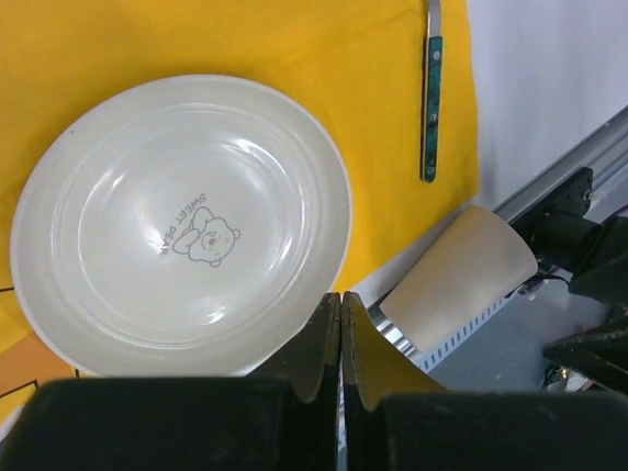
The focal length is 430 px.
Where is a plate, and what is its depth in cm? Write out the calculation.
Location: (180, 235)
Opposite edges: (13, 225), (350, 225)
Size in the image = 350 - 13 = 337 px
Physical size ≈ 19.3 cm
Depth = focal length · physical size / size in the image = 430 · 19.3 / 337 = 24.6 cm
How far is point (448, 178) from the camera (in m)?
0.388
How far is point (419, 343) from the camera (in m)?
0.381
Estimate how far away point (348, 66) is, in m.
0.282
